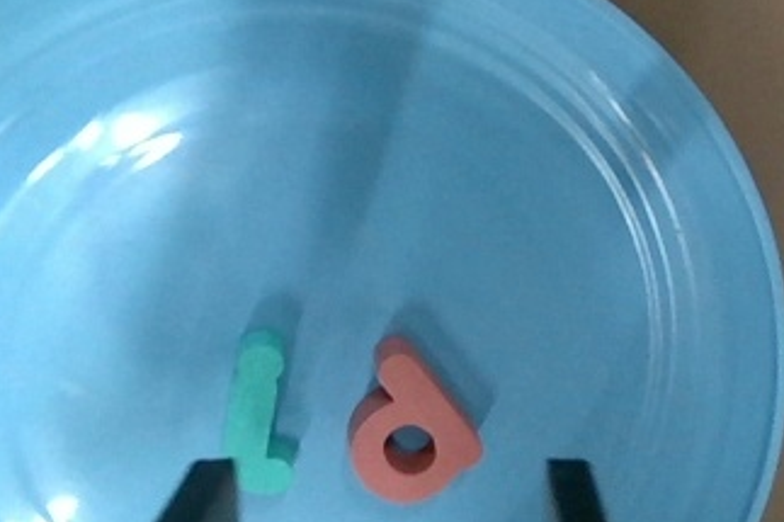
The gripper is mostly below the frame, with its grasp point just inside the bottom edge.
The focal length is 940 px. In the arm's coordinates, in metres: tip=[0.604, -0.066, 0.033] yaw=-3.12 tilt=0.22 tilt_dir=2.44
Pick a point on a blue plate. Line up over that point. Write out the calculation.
Blue plate: at (331, 122)
Spot straight below the gripper: (374, 419)
Error right in the picture ≈ -0.005 m
Error up in the picture ≈ 0.061 m
Picture right, in the arm's axes = (cos(yaw), sin(yaw)) = (cos(-3.12), sin(-3.12)) = (-1.000, -0.022)
Picture up, in the arm's axes = (-sin(yaw), cos(yaw)) = (0.022, -1.000)
Move = error right × picture right + error up × picture up = -0.005 × (-1.000, -0.022) + 0.061 × (0.022, -1.000) = (0.006, -0.061) m
Target = tip + move = (0.604, -0.066) + (0.006, -0.061) = (0.610, -0.127) m
Distance to move = √(0.006² + (-0.061)²) = 0.061 m
Lined up already (within 0.02 m)? 0.061 ≥ 0.02, so no
